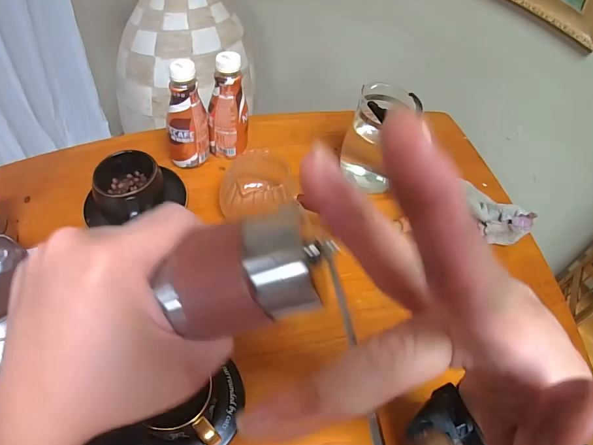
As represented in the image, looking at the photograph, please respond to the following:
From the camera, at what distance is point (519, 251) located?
57.9cm

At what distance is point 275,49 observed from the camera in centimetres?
112.1

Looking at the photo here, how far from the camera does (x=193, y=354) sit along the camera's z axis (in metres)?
0.172

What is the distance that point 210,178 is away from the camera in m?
0.543

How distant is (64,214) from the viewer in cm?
52.4

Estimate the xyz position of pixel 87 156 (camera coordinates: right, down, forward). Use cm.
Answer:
(-33.9, -12.3, 59.9)

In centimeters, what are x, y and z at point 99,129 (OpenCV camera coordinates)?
(-77.8, -41.0, 147.2)

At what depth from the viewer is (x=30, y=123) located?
1.222m

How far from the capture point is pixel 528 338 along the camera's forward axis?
0.096 meters

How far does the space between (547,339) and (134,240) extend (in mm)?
160

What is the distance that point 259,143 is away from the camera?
24.23 inches

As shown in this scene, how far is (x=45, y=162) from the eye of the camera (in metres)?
0.558

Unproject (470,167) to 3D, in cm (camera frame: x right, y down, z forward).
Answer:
(31.3, -10.8, 67.5)
